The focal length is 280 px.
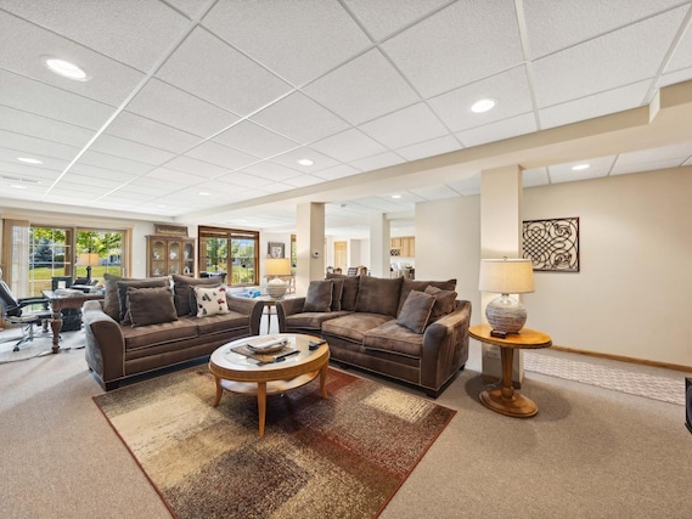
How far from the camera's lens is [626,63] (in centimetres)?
160

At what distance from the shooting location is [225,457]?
183cm

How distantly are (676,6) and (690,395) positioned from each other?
5.50 ft

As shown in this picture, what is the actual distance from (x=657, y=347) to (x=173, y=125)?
5.84 m

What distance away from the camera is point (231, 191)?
4.94 metres

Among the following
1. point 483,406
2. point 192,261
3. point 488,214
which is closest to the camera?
point 483,406

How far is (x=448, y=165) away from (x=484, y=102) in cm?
100

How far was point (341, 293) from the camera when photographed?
420 centimetres

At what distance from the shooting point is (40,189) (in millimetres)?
4741

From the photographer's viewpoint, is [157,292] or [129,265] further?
[129,265]

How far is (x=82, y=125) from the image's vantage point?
2.53 metres

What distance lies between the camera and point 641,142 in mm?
2302

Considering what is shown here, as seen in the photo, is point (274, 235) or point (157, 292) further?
point (274, 235)

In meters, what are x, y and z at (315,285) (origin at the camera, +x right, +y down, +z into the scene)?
(-0.43, 0.38, 4.19)

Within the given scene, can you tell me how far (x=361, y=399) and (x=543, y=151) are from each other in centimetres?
280

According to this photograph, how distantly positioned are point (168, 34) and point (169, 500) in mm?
2432

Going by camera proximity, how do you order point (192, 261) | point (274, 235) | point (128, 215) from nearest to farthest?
point (128, 215) < point (192, 261) < point (274, 235)

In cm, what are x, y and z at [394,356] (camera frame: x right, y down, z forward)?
(49, 97, 281)

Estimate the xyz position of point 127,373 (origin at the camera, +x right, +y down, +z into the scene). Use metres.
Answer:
(-2.13, 1.12, 2.85)

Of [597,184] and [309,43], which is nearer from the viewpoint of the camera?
[309,43]

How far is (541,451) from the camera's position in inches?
73.3

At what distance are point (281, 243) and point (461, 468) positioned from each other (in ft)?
32.5

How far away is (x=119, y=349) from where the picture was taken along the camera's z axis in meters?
2.80
